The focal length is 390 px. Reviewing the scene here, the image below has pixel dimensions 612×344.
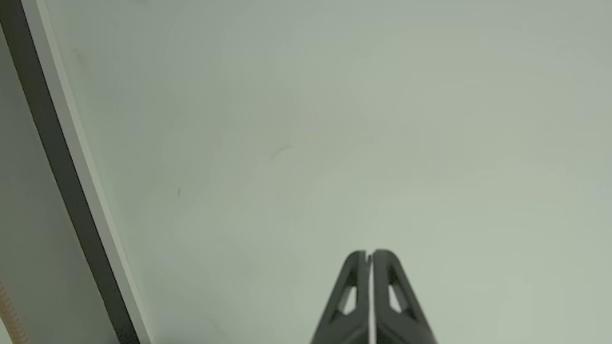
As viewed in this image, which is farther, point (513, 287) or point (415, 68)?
point (513, 287)

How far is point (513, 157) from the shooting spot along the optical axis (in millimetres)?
583

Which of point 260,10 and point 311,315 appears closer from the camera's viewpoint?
point 260,10

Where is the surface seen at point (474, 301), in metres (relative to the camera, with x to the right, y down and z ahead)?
(0.318, 0.242, 0.686)

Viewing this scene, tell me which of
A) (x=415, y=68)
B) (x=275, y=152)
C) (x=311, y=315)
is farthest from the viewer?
(x=311, y=315)

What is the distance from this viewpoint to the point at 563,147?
564 mm

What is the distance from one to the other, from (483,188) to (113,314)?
751mm

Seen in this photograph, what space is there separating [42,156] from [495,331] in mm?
854

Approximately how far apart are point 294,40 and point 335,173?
202 mm

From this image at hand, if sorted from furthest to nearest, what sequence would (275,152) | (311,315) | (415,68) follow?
(311,315) > (275,152) > (415,68)

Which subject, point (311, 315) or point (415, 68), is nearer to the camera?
point (415, 68)

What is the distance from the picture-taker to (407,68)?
1.865 ft

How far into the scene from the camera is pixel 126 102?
65.9cm

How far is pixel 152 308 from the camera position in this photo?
80.7 cm

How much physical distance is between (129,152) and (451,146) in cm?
51.3

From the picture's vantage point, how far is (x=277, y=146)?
642 millimetres

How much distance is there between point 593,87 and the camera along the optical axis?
20.83 inches

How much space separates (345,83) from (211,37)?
196 millimetres

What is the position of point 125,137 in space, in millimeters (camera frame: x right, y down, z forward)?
(-282, -51, 680)

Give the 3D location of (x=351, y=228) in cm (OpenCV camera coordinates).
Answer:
(7.9, 9.7, 67.3)

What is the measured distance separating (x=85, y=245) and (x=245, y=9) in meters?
0.51

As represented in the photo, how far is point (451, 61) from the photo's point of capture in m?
0.56

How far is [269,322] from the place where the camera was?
2.549 feet
